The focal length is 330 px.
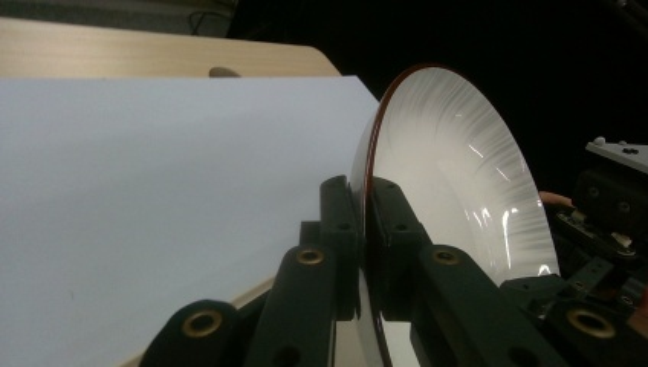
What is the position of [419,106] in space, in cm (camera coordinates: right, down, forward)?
(4.9, -3.8, 16.6)

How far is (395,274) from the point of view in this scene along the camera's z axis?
7.5 centimetres

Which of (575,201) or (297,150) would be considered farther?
(297,150)

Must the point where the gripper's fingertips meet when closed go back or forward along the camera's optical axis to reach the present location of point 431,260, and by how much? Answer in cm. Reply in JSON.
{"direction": "back", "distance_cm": 4.6}

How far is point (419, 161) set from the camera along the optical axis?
0.179 metres

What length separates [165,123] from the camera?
1.002ft

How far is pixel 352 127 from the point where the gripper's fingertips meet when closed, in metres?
0.375

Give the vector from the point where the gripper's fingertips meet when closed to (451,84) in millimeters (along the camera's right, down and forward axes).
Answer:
(57, -58, 62)

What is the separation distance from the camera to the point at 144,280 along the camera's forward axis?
0.721 feet

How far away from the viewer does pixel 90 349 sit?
0.185 m

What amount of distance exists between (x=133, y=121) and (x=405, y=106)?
24.2 centimetres

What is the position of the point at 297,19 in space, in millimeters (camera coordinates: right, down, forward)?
(-100, -640, 1290)

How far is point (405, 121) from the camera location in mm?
165

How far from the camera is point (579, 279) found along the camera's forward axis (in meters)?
0.185

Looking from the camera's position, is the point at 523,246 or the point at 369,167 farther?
the point at 523,246

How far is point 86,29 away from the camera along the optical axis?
350 mm

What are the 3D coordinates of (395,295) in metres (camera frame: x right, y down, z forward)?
(0.017, 0.026, 0.077)

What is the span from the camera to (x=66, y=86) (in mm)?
273

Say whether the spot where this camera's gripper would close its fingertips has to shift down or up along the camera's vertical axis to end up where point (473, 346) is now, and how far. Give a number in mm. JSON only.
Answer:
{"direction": "down", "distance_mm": 17}

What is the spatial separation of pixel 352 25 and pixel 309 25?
197 millimetres

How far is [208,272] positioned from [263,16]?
1.314 metres

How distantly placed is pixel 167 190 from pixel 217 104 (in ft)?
0.419

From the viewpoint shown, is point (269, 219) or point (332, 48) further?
point (332, 48)

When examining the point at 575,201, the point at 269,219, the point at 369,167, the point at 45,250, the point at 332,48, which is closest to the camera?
the point at 369,167

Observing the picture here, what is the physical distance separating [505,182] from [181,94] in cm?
30.5

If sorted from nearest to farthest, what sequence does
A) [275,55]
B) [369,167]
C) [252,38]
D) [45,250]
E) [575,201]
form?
[369,167], [45,250], [575,201], [275,55], [252,38]

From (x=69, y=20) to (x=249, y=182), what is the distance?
1.379m
